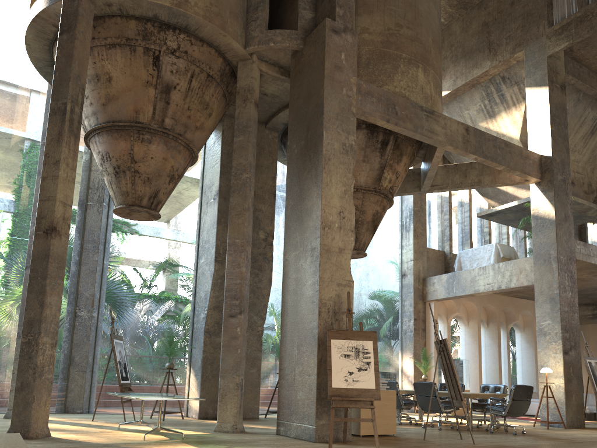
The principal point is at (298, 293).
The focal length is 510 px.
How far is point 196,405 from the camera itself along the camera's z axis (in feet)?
33.7

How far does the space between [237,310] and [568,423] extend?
25.5 feet

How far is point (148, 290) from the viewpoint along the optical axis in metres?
47.4

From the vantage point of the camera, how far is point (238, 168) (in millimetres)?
8667

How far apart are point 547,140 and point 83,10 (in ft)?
33.5

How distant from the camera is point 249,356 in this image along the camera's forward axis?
35.7 feet

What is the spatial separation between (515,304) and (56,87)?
15.2 metres

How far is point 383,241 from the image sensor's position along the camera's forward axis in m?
60.9

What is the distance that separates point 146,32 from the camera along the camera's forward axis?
26.5ft

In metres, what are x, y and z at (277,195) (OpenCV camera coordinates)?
(-2.08, -9.60, 50.14)

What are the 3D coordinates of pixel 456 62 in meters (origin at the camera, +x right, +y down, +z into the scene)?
(4.63, -6.78, 15.04)

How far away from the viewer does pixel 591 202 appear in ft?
53.2

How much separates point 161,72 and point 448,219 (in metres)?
10.9

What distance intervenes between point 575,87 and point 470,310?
23.1ft

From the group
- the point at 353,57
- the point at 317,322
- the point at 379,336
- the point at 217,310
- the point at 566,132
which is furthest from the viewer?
the point at 379,336

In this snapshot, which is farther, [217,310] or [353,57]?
[217,310]

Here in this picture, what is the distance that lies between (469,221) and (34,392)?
14367mm

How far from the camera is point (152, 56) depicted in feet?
26.9

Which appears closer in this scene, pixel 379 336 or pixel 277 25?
pixel 277 25

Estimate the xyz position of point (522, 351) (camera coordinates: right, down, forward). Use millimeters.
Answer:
(7912, 2051, 18083)

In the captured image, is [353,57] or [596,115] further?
[596,115]

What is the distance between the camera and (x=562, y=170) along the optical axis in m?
12.2

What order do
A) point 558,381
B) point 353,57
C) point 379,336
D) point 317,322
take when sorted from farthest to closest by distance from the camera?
point 379,336
point 558,381
point 353,57
point 317,322
